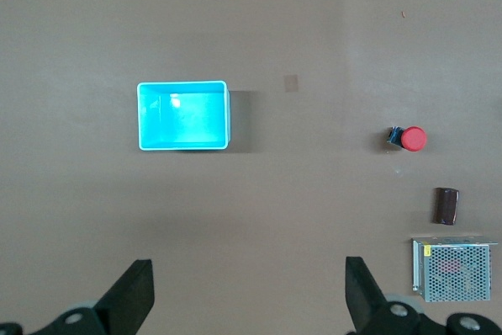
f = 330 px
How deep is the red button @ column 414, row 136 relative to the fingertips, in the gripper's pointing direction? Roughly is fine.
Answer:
Only counting the approach direction, the red button @ column 414, row 136 is forward of the fingertip plane by 34 cm.
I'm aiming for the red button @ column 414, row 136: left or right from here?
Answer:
Relative to the end effector, the red button @ column 414, row 136 falls on the right.
